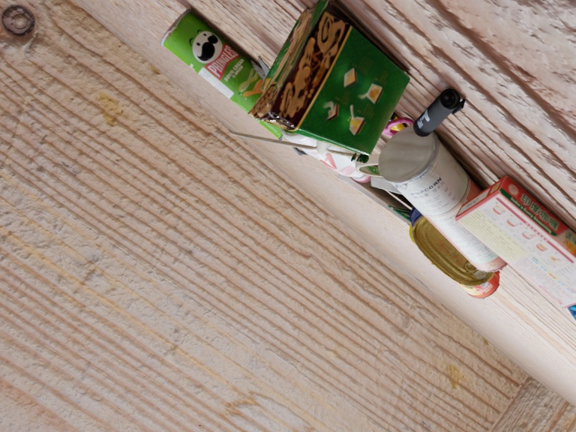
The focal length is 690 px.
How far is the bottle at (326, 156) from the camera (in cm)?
103.3
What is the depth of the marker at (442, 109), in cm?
62.1
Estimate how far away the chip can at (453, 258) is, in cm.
111.7
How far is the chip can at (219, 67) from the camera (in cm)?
107.6
